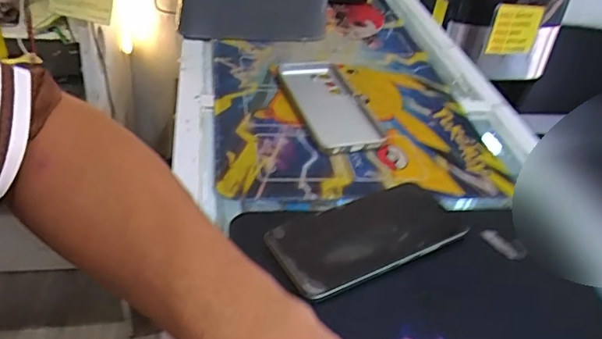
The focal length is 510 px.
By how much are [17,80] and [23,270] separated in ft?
4.974

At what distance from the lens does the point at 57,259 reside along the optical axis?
1590mm

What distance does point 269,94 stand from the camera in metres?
0.608

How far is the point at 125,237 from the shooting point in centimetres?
26.9

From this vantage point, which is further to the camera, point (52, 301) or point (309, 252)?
point (52, 301)

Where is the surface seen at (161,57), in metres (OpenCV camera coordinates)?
(-0.389, -0.312, 1.412)

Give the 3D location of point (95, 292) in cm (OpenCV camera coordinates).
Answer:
(-62.6, 37.4, 154.1)

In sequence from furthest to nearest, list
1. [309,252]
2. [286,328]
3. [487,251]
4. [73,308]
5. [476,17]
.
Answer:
[73,308], [476,17], [487,251], [309,252], [286,328]

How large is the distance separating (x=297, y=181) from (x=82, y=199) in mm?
229

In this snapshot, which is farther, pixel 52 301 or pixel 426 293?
pixel 52 301

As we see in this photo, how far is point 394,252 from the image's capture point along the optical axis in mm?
404

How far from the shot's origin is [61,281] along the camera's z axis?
1.580 metres

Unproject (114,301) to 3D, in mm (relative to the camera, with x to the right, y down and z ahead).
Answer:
(-563, 398, 1524)

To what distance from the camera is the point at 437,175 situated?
1.667ft

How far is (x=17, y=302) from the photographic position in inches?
61.04

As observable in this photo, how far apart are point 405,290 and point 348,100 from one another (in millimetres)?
271

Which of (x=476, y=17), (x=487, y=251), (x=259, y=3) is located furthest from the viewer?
(x=476, y=17)

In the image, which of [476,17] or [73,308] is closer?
[476,17]

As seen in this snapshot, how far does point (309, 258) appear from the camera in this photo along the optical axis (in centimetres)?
38.7

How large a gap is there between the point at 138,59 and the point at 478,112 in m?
1.078

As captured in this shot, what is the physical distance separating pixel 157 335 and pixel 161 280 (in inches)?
53.86

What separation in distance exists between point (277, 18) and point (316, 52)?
0.384ft

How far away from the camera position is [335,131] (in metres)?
0.532
